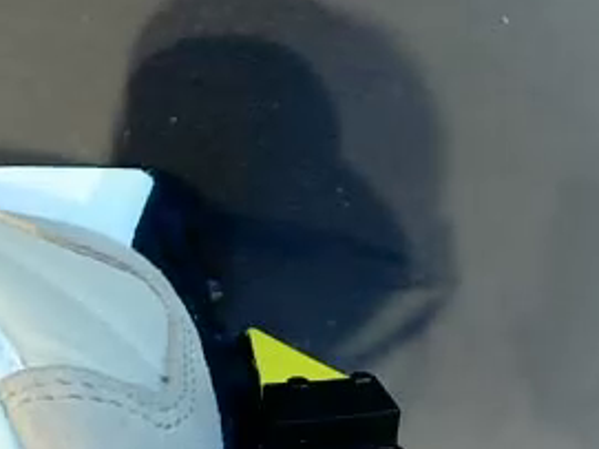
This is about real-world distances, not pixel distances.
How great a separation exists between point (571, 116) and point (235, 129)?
0.131 m

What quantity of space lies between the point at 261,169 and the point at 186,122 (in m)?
0.027

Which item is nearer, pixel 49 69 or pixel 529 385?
pixel 49 69

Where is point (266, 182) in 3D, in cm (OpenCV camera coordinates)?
(-1.0, -1.3, 14.1)

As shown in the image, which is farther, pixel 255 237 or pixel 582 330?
pixel 582 330

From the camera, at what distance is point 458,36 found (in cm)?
14.6

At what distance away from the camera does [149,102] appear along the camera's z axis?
0.429 ft

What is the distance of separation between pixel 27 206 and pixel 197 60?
0.218 feet

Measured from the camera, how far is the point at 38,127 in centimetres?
12.5

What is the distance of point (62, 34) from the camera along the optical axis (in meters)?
0.122

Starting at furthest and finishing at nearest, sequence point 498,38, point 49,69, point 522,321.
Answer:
point 522,321 > point 498,38 > point 49,69

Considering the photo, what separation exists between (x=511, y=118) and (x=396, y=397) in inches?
4.21

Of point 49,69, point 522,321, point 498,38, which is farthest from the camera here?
point 522,321

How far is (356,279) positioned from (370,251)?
10 mm

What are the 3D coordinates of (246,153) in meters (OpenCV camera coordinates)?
(-0.016, -0.021, 0.139)

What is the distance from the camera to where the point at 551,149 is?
15.9cm

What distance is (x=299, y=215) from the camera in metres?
0.145

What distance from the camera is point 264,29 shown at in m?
0.134

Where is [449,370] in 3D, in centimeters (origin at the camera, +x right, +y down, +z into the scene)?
(5.8, 5.6, 16.6)

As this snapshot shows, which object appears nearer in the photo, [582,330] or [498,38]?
[498,38]

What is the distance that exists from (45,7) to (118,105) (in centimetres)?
4.1

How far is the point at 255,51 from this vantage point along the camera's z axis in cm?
13.4

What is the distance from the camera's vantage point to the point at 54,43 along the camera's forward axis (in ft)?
0.400
